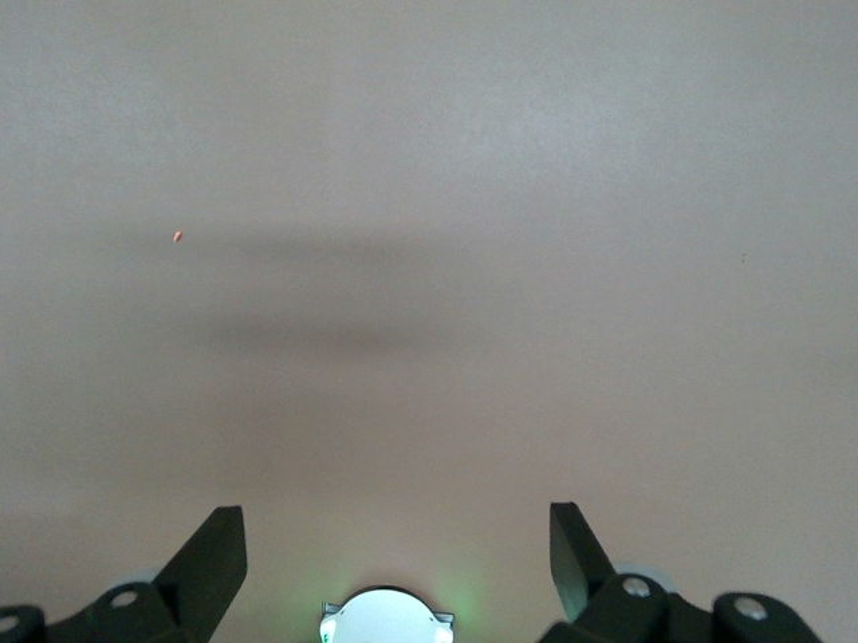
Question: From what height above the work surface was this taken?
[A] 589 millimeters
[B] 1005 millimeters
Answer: A

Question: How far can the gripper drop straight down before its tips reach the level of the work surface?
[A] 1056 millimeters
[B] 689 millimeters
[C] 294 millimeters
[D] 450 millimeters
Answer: D

